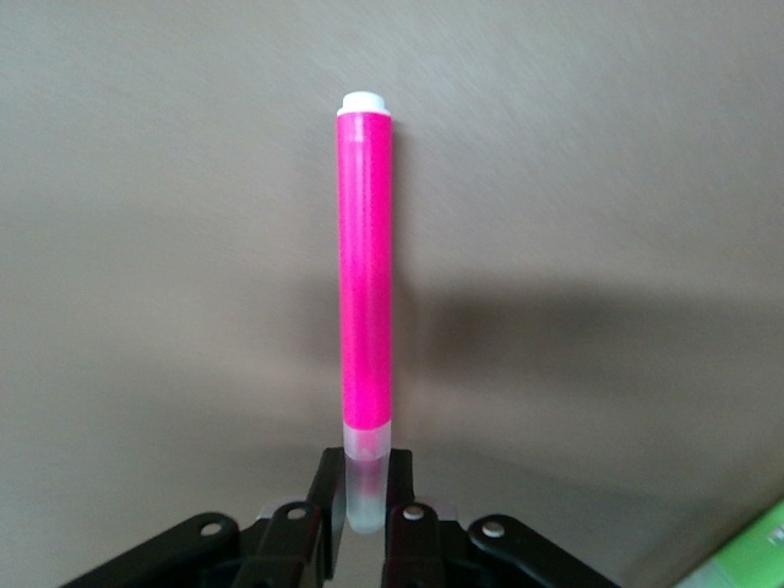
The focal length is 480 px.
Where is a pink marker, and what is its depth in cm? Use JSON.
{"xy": [363, 116], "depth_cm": 12.2}
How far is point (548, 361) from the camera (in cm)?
15.1
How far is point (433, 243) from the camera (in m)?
0.149
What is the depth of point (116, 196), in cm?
16.5
